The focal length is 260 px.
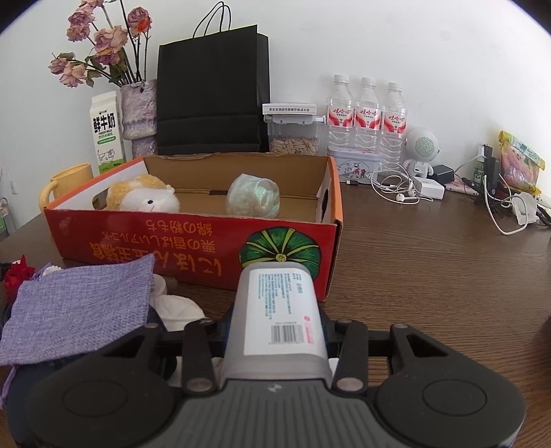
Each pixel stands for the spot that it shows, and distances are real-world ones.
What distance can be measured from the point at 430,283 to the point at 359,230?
117mm

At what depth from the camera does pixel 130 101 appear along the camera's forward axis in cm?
46.7

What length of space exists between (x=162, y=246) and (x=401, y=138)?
53.0cm

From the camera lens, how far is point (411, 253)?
0.869 ft

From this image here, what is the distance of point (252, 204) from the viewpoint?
275 millimetres

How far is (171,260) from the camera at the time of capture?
0.204 meters

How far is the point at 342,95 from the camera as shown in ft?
1.569

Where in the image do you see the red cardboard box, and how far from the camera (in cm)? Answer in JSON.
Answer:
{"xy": [193, 248], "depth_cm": 19.1}

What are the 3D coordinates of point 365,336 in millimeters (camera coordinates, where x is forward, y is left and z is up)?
(81, -31, -30)

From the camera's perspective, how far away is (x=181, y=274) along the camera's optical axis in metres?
0.211

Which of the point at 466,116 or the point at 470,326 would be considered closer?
the point at 470,326

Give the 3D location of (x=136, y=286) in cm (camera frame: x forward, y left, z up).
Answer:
(15.0, 9.1, -2.5)

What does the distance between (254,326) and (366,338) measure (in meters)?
0.038

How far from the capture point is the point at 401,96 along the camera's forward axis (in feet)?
1.475

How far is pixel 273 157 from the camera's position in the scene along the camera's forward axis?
36.2cm

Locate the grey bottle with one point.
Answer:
(275, 316)

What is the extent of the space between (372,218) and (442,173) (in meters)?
0.330

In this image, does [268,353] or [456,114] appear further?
[456,114]

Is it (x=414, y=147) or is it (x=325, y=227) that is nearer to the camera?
(x=325, y=227)
